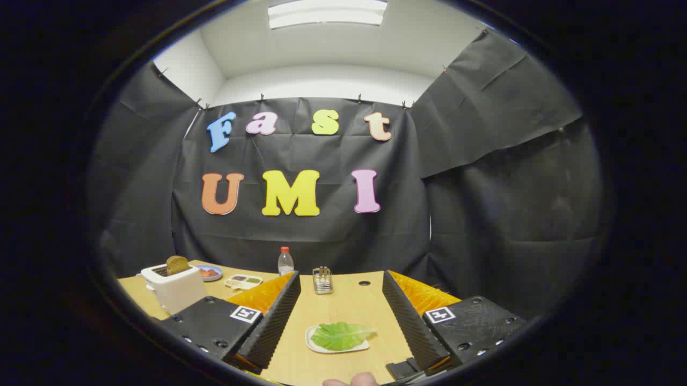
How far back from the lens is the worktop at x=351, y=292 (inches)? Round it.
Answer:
Somewhere near 24 inches.
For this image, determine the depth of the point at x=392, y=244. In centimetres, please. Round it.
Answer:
The depth is 104 centimetres.
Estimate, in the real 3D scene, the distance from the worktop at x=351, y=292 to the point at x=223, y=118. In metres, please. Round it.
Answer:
Around 1.60 metres, point to point.
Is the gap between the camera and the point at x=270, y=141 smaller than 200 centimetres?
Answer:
Yes.
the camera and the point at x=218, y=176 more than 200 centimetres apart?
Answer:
No.
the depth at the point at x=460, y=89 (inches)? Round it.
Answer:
Close to 25 inches.
